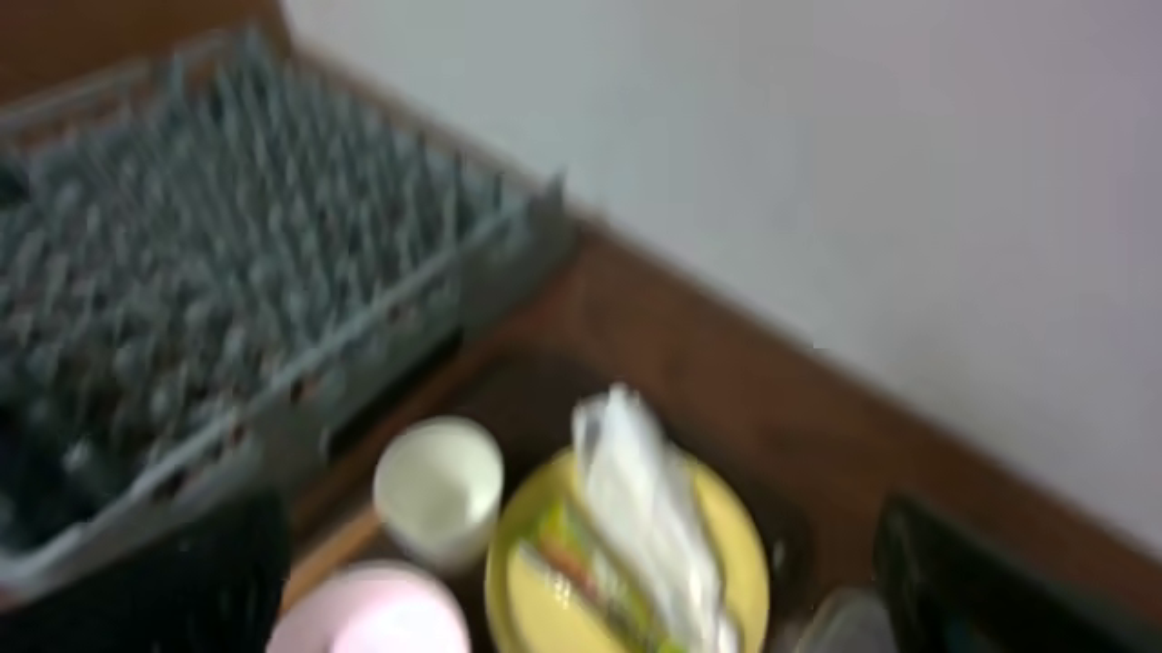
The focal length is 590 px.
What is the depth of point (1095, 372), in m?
0.389
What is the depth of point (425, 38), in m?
0.673
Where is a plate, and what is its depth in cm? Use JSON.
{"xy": [538, 623], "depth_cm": 38.5}
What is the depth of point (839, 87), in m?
0.404
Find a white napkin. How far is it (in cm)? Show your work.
Position in the image: (630, 472)
Endpoints: (608, 545), (696, 510)
Span in pixels = sqrt((696 - 608)^2 + (545 - 510)^2) = 95 px
Real span: about 6.7 cm
Distance = focal length * real span / span in pixels = 590 * 6.7 / 95 = 41.6 cm
